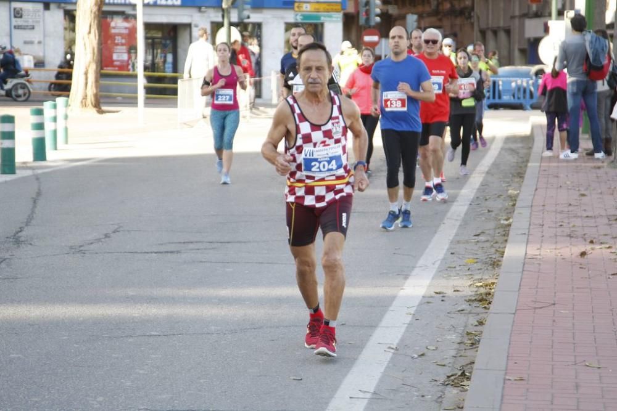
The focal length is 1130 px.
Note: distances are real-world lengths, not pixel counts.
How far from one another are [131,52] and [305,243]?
34508mm

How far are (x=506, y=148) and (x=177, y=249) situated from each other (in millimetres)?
12111

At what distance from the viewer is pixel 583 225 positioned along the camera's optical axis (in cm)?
996

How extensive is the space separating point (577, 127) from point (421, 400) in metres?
11.7

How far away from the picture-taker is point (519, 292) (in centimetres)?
714

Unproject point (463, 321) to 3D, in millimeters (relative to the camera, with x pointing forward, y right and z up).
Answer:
(6910, 951, -711)

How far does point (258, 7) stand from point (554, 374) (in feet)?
120

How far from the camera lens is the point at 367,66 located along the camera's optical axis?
15.8 metres

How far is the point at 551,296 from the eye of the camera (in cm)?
709

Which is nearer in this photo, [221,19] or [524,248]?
[524,248]

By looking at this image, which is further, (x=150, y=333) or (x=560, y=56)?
(x=560, y=56)

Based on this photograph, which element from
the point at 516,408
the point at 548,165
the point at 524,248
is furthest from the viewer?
the point at 548,165

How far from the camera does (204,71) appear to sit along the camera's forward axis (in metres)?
27.1

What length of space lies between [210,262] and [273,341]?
2612 mm

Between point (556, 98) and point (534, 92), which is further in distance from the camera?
point (534, 92)

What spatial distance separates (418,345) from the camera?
6.33 m

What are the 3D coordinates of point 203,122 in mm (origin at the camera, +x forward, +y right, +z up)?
(25734, -2387, 1901)

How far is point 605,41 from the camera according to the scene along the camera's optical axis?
16172 mm

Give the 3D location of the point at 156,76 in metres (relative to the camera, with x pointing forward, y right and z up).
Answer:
(40.16, -5.42, 4.61)

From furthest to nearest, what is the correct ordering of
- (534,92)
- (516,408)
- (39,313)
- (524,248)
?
(534,92) → (524,248) → (39,313) → (516,408)

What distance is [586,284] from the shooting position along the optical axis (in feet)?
24.5

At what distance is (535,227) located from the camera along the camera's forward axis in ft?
32.3

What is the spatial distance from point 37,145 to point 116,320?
429 inches
